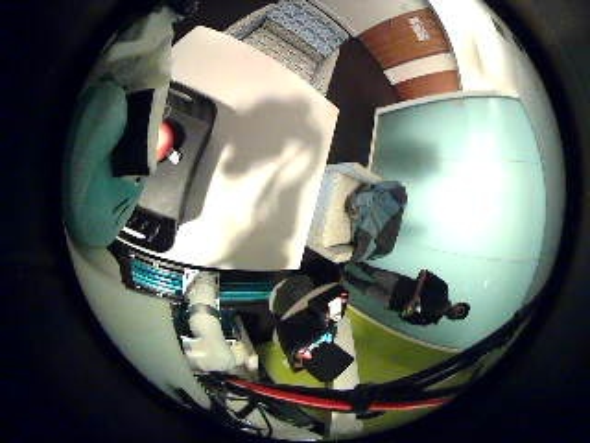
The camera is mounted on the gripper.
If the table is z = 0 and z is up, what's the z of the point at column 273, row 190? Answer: Its height is 0 mm.
